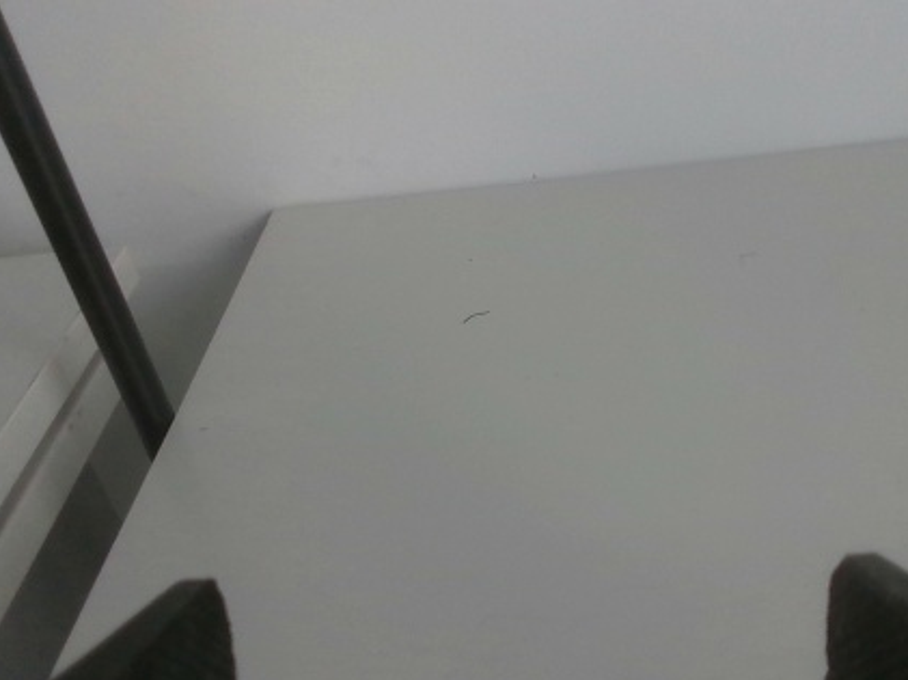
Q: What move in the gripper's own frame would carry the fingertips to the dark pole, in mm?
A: 194 mm left, 16 mm up, 307 mm forward.
